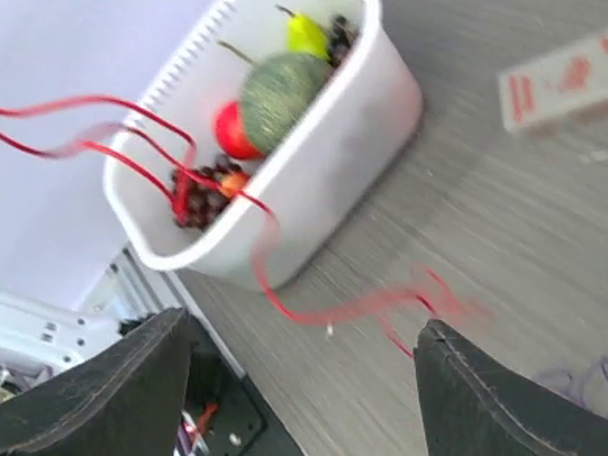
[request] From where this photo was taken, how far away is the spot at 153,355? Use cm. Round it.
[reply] Close to 11 cm.
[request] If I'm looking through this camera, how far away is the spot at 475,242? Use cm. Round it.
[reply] The depth is 55 cm.
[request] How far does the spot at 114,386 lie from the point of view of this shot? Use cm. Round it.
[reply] It's about 9 cm away.
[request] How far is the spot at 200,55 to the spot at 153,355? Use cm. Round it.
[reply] That's roughly 67 cm.
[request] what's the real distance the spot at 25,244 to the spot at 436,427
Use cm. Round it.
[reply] Somewhere around 82 cm.
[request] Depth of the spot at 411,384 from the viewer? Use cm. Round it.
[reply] Roughly 53 cm.
